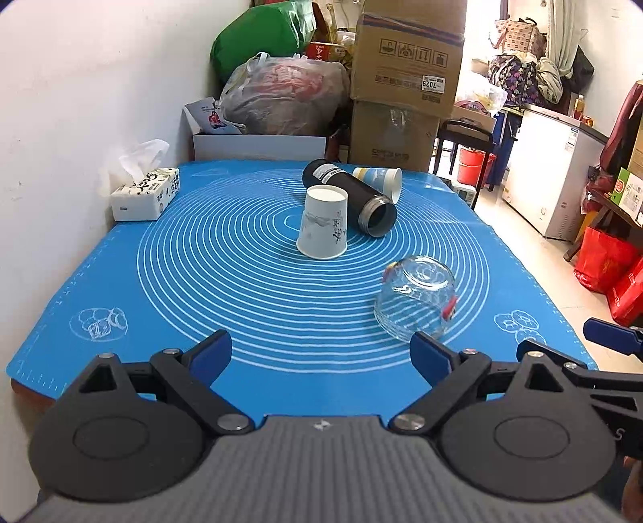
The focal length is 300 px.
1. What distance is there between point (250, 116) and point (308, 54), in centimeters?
49.5 cm
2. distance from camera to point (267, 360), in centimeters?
24.9 cm
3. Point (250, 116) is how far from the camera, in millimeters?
718 mm
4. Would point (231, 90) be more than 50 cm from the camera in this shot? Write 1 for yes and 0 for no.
1
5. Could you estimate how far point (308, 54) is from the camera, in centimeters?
95.7 cm
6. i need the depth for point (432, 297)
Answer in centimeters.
25.8 cm
